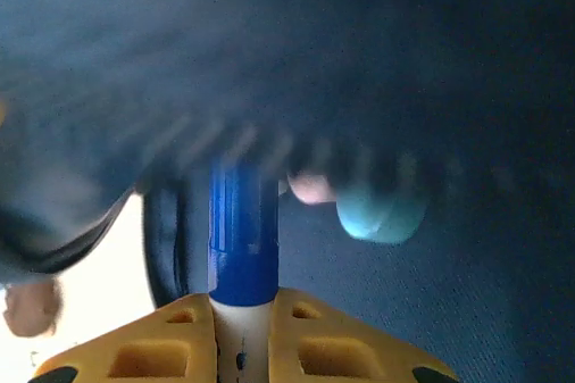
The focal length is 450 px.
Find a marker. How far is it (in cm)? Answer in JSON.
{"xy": [243, 199], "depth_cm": 8.6}
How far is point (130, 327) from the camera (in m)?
0.076
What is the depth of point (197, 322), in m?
0.078
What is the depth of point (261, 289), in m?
0.083
